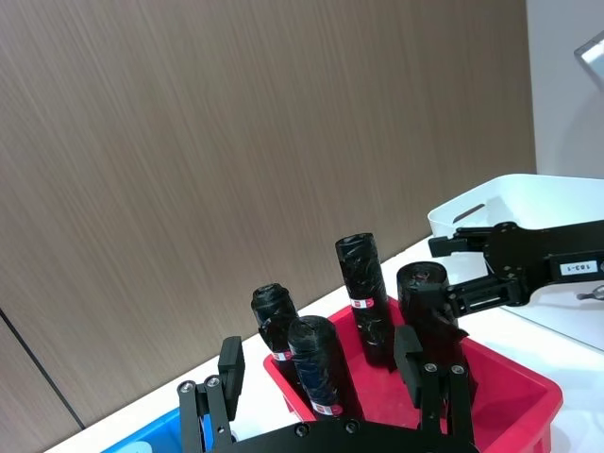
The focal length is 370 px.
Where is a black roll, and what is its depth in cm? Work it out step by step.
Location: (319, 359)
Edges: (300, 378), (346, 363)
Size in pixels = √((346 - 300)² + (378 - 363)²) = 48 px
Actual size ≈ 4.0 cm
Distance = focal length × actual size / size in pixels = 370 × 4.0 / 48 = 30.8 cm
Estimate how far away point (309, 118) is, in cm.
58.1
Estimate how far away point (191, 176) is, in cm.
51.9
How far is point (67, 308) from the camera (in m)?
0.480
